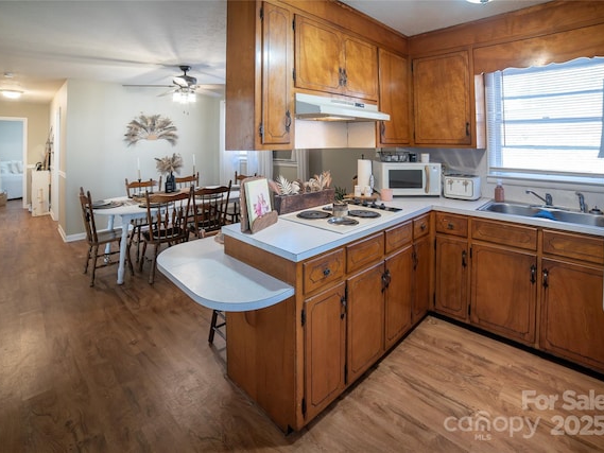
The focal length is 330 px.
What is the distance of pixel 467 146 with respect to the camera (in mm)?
2930

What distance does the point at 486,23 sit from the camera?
2741 millimetres

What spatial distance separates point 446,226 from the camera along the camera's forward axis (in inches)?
106

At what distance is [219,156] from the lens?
260 inches

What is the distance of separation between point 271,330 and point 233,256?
480mm

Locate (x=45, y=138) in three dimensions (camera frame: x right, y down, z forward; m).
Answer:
(-6.40, -2.19, 8.14)

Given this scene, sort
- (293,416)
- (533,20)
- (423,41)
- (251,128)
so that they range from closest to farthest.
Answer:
(293,416) < (251,128) < (533,20) < (423,41)

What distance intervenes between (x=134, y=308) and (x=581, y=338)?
3436 mm

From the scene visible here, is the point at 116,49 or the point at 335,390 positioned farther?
the point at 116,49

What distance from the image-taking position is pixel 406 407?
1868 millimetres

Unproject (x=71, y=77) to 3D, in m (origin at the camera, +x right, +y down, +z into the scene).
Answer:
(-3.48, -2.24, 4.94)

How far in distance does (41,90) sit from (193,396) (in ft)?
22.3

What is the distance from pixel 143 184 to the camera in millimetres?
4428

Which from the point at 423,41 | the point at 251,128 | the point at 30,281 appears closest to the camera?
the point at 251,128

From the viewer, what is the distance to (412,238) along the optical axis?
2515mm

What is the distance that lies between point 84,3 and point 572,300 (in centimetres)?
401

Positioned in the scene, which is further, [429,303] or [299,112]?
[429,303]

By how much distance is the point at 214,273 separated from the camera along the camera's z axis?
162 cm

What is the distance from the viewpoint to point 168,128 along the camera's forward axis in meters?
6.13

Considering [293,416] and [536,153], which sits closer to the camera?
[293,416]

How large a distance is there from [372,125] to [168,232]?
258 centimetres

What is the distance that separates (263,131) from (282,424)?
1.62 metres

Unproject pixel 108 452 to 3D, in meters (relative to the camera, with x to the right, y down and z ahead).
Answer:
(-0.92, 1.08, 1.57)
